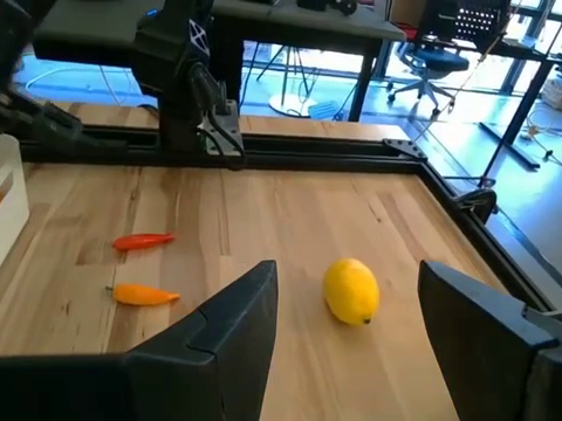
- i wonder if the lemon seen at (350, 284) is wider than 1 inch
(Y/N)
- Y
- Report the depth value at the small orange pepper seen at (131, 294). Give it in inches. Use a full sentence.
- The distance between the lens and the small orange pepper seen at (131, 294) is 12.8 inches.
- How far off is the lemon seen at (350, 284) from whoever took this picture in inches? Use a full sentence.
- The image puts the lemon seen at (350, 284) at a depth of 13.4 inches.
